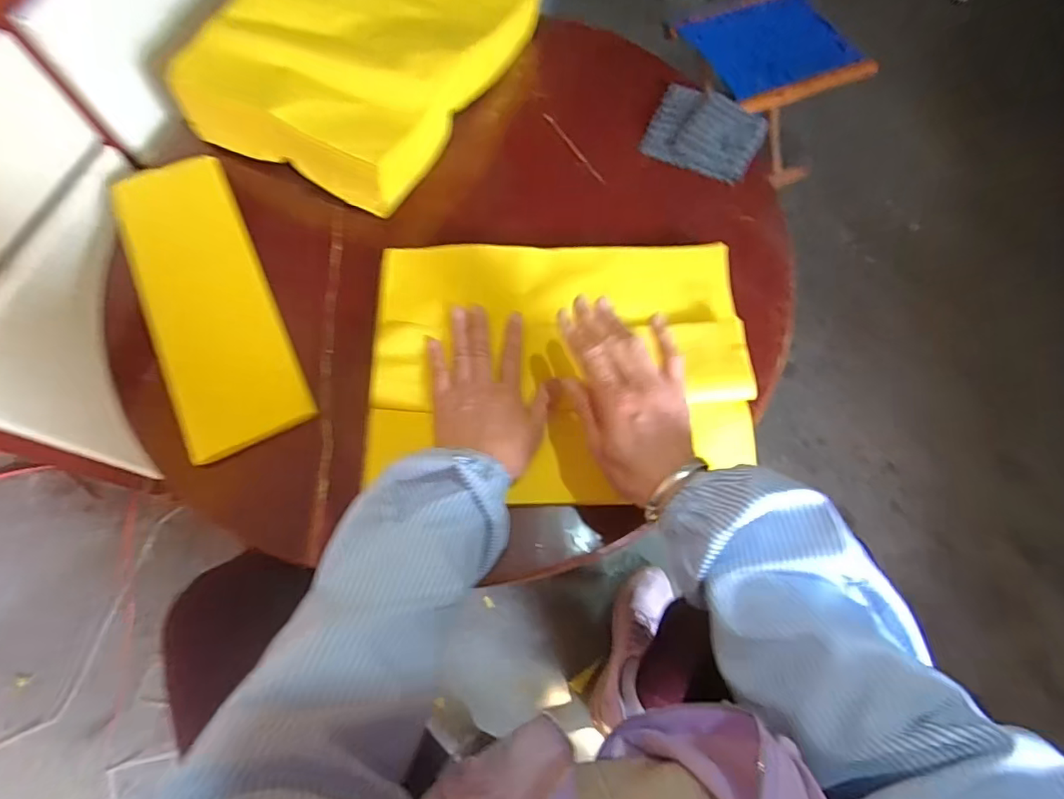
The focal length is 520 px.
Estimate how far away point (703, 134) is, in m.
0.633
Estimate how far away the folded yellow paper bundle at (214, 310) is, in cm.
53.8
